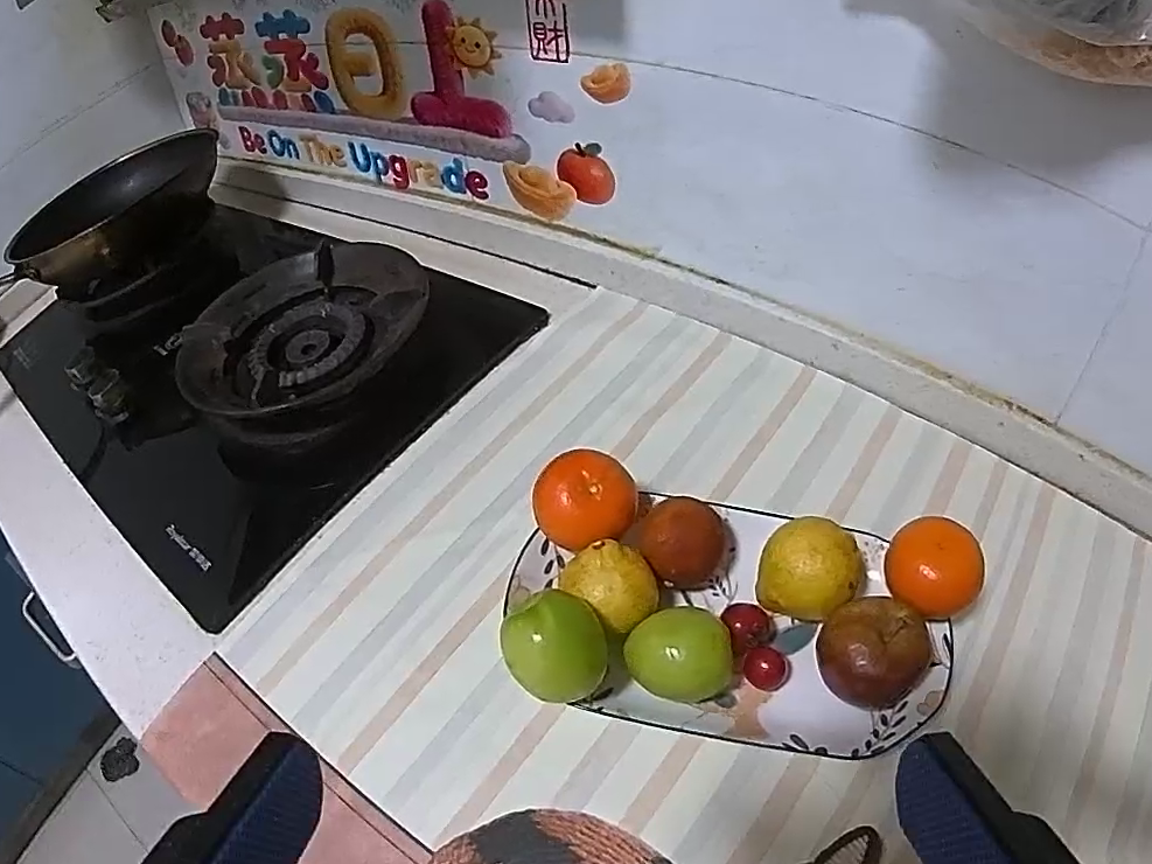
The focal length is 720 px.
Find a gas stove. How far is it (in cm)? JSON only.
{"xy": [234, 391], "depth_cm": 56.8}
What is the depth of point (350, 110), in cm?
67.3
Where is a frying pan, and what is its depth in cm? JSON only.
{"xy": [135, 207], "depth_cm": 59.1}
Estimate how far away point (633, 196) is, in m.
0.57
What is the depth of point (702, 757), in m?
0.40
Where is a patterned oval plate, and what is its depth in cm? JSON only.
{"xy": [804, 718], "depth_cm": 39.9}
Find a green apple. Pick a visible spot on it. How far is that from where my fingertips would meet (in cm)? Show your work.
Where the fingertips would meet: at (603, 716), depth ≈ 13.1 cm
Green apple: at (551, 634), depth ≈ 36.2 cm
Ahead = object depth − fingertip depth = 36.2 − 13.1 = 23.1 cm
Right of the fingertips ≈ -2.7 cm
Down from the fingertips ≈ 1.8 cm
Straight-line distance = √(ahead² + right² + down²) = √(23.1² + (-2.7)² + 1.8²) = 23.3 cm
